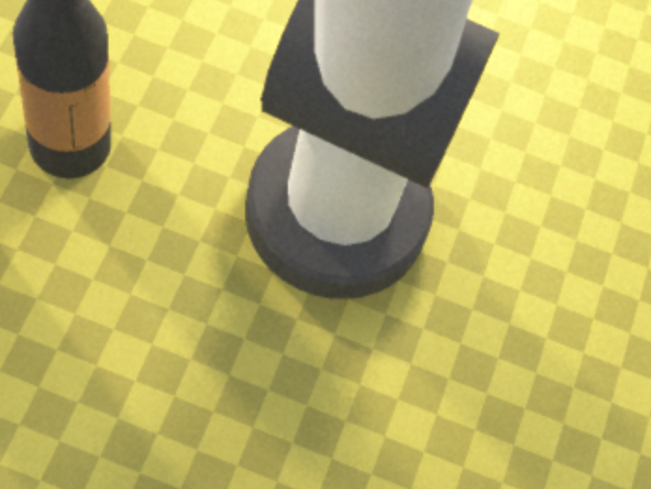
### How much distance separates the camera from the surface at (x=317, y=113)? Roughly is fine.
~751 millimetres

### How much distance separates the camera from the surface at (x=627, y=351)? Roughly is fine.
~935 millimetres

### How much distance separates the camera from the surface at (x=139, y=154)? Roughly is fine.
~952 millimetres

